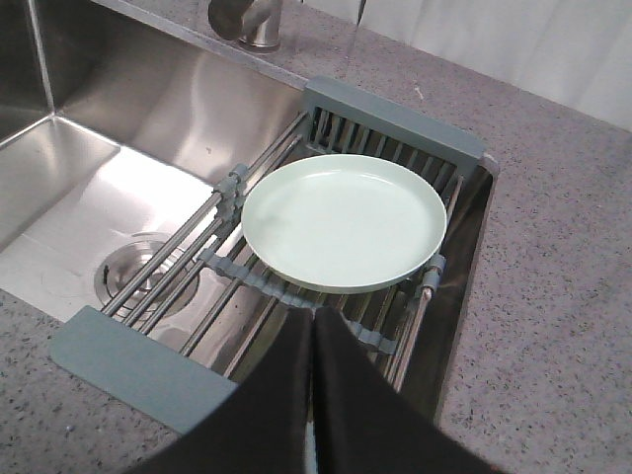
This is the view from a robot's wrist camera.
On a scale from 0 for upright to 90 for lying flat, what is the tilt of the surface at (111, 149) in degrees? 81 deg.
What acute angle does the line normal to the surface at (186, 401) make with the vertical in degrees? 2 deg.
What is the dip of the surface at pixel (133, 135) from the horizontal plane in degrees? 84 deg.
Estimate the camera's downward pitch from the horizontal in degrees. 46 deg.
